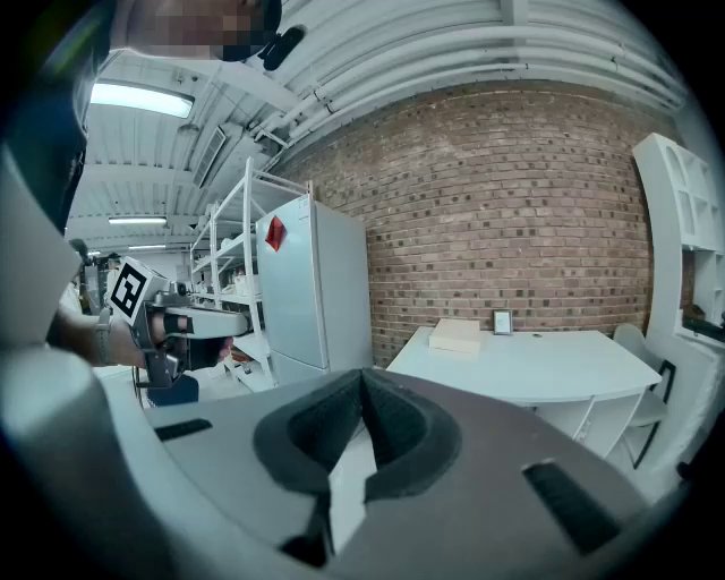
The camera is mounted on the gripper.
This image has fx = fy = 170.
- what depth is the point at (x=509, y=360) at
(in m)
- 0.549 m
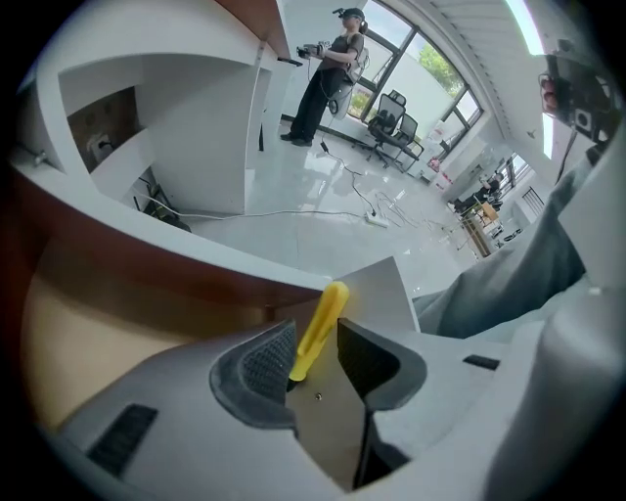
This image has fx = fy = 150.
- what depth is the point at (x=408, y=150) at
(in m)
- 1.986 m
